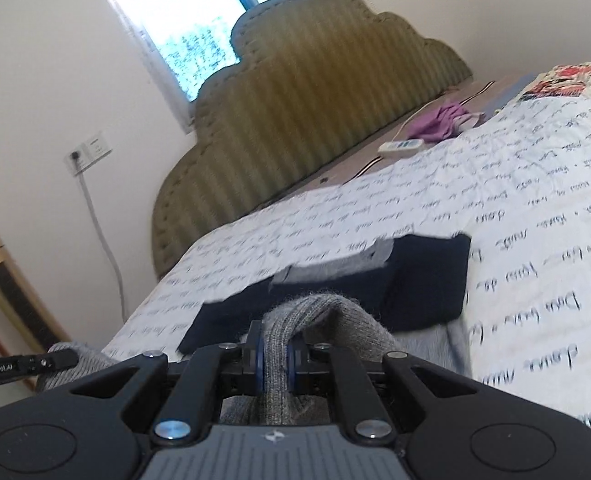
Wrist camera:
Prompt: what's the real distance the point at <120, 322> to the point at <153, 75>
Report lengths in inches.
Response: 37.4 in

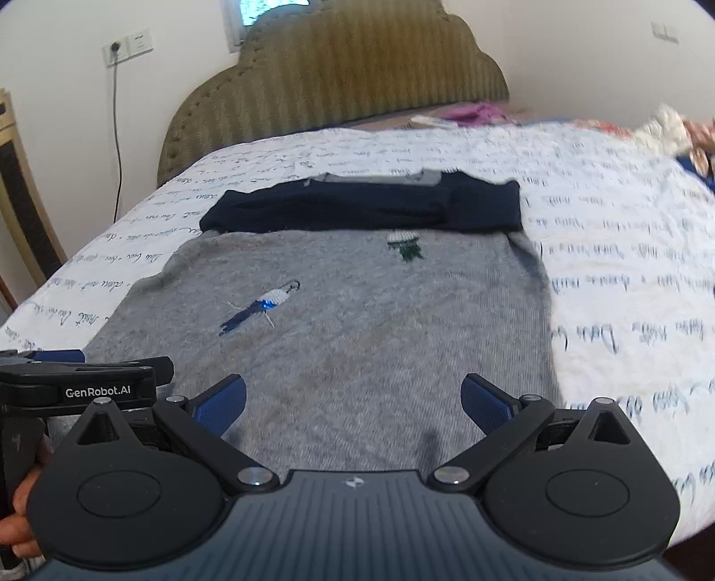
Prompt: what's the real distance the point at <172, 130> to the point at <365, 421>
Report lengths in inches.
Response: 43.9 in

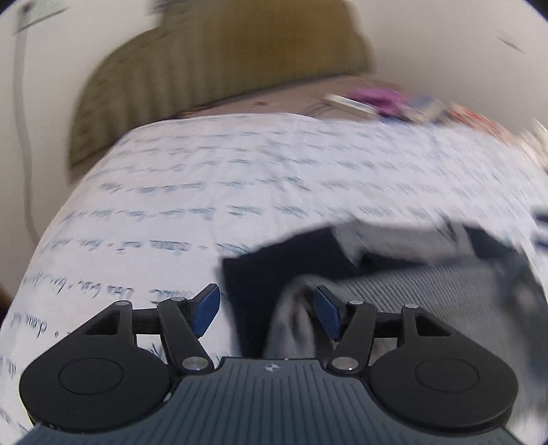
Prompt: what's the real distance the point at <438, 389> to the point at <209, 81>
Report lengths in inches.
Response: 38.1 in

